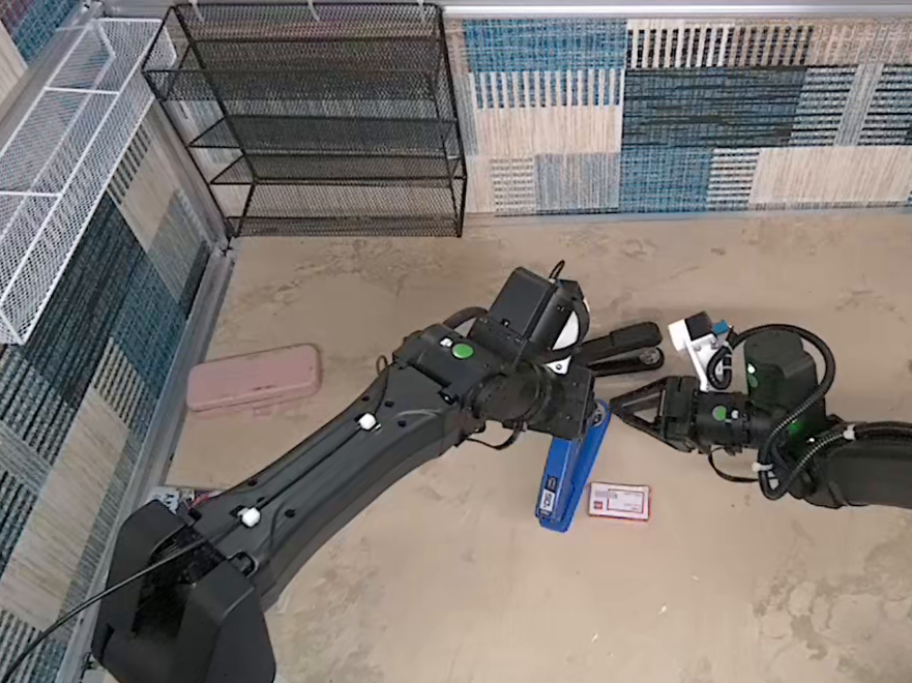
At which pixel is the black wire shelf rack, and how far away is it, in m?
(304, 120), 1.131 m
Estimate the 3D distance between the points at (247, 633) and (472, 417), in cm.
20.8
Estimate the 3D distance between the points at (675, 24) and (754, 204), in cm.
37.0
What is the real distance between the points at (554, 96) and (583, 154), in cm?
11.4
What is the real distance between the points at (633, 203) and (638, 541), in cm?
55.2
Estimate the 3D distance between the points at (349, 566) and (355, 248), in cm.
50.0
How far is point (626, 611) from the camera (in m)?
0.859
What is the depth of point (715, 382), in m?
0.842
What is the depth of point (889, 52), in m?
1.077
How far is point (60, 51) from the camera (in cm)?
87.0
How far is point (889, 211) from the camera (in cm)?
129.3
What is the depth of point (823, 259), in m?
1.211
